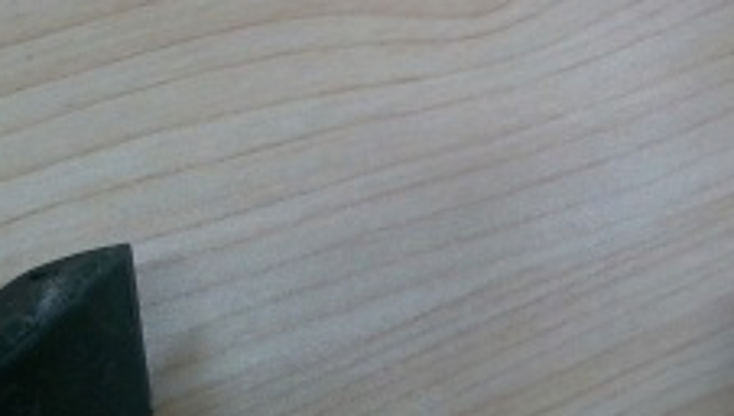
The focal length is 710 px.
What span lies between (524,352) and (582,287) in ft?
0.045

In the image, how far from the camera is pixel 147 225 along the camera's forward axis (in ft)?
0.367

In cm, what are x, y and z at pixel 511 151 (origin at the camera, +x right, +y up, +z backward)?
(2.4, 0.9, -11.5)

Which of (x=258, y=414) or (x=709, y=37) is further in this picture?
(x=709, y=37)

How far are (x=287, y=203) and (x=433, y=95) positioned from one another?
3.1cm

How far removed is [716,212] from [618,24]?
4.0cm

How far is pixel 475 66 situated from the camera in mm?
123

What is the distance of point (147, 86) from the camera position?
0.409 ft

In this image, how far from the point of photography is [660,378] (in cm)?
9.6

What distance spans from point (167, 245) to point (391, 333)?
37 mm

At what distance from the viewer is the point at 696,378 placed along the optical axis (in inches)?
3.75

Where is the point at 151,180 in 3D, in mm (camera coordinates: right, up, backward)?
(-34, 4, -116)

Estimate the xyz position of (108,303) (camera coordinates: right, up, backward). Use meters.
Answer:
(-0.029, -0.011, -0.081)

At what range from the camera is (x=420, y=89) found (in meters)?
0.121

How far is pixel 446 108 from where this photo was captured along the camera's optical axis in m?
0.119

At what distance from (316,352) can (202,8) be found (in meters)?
0.069

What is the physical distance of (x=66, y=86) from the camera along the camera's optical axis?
4.94 inches

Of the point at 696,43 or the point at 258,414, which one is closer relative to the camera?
the point at 258,414

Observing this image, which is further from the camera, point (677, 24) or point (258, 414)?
point (677, 24)

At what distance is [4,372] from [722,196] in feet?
0.331

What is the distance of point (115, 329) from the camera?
0.082 meters
